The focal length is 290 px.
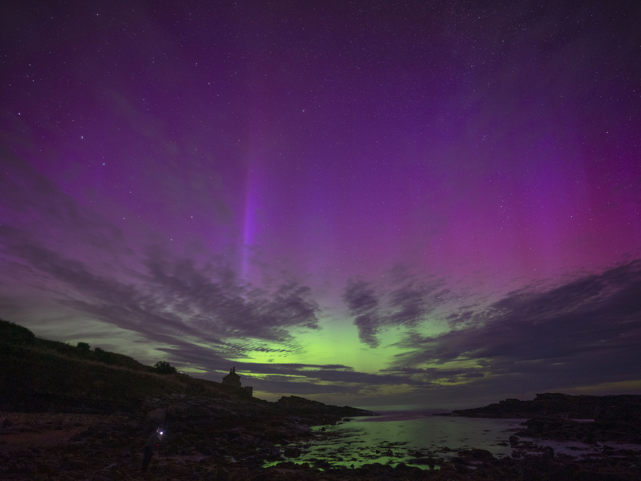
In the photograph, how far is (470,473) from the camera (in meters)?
15.5

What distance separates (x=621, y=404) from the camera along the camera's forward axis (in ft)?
196

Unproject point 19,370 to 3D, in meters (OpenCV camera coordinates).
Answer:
(-28.22, 12.23, 27.39)

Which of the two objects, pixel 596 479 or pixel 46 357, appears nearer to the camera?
pixel 596 479

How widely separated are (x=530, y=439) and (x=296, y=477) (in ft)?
103

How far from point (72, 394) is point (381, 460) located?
29627 mm

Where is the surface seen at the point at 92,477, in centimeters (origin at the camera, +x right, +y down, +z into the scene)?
(-945, 985, 1212)

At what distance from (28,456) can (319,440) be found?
28.0 m

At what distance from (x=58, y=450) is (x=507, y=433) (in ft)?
155

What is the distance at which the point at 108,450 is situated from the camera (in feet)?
56.0

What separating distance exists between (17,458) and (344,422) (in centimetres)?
7220

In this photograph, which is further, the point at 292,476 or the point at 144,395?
the point at 144,395

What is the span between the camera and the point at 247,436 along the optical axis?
26.2 metres

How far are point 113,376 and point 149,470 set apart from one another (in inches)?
1092

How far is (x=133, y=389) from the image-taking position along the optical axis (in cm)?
3507

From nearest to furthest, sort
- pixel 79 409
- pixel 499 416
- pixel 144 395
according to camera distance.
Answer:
pixel 79 409 < pixel 144 395 < pixel 499 416

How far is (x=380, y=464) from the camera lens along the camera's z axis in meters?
18.3

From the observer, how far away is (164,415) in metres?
29.0

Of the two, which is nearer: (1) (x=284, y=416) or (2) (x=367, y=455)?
(2) (x=367, y=455)

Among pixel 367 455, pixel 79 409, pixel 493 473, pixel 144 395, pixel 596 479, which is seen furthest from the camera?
pixel 144 395

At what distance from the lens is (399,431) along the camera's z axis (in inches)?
1841

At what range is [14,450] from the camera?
44.8 feet

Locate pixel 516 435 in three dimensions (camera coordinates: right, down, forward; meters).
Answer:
(23.11, 23.03, 34.27)
